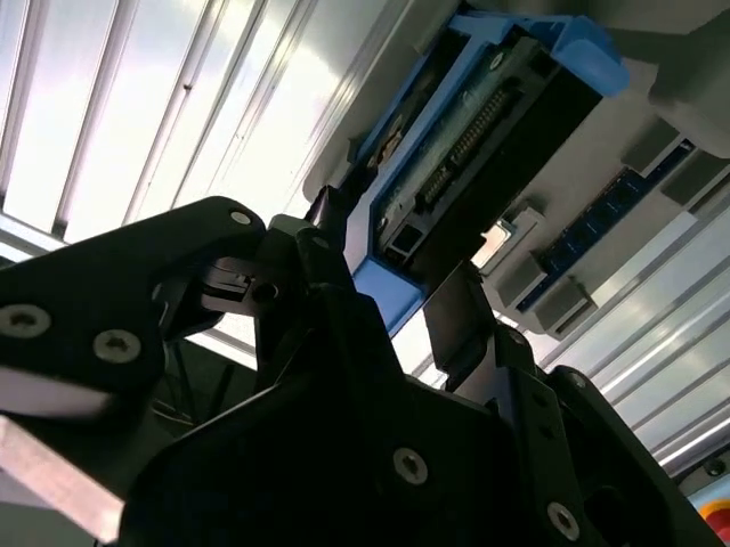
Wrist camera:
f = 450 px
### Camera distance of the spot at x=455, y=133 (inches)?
Approx. 4.7 in.

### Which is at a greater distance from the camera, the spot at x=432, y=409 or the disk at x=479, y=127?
The disk at x=479, y=127.

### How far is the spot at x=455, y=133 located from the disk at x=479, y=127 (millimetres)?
Approx. 8 mm.

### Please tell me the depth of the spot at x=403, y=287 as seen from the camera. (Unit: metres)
Approx. 0.131 m.

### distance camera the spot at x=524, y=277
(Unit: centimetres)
Approx. 29.3 cm.

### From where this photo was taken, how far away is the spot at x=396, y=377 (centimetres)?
Approx. 7.9 cm.

